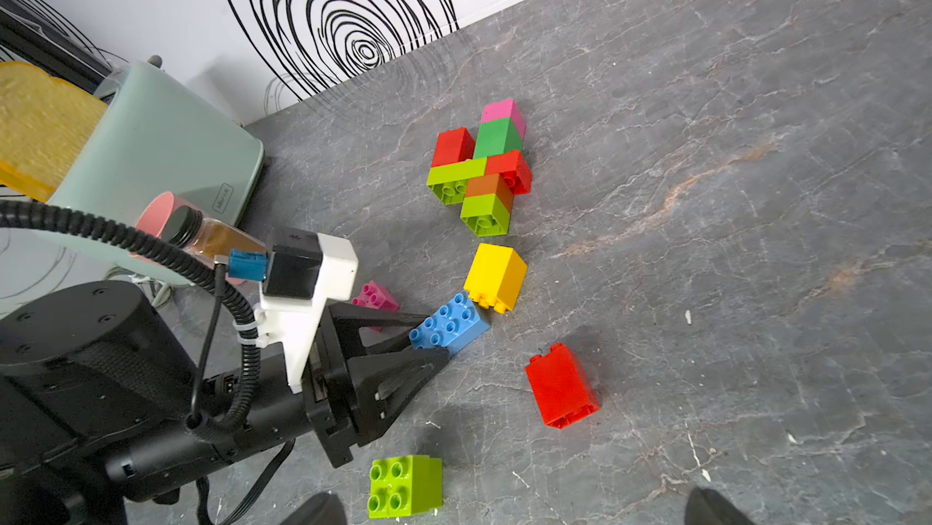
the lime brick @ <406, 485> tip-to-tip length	5 cm
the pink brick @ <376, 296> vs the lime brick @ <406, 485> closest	the lime brick
